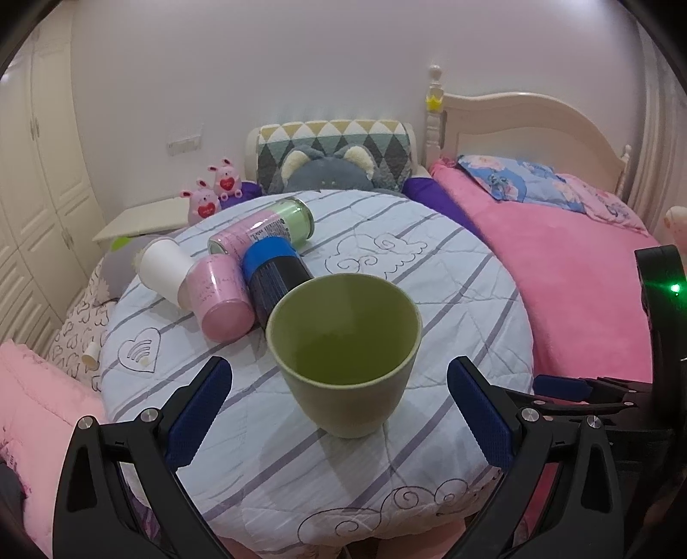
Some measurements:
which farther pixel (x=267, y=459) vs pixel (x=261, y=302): pixel (x=261, y=302)
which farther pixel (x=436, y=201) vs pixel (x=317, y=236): pixel (x=436, y=201)
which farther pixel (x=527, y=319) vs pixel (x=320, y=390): pixel (x=527, y=319)
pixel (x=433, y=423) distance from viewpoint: 6.8 inches
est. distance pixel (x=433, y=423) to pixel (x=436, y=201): 31.8 inches
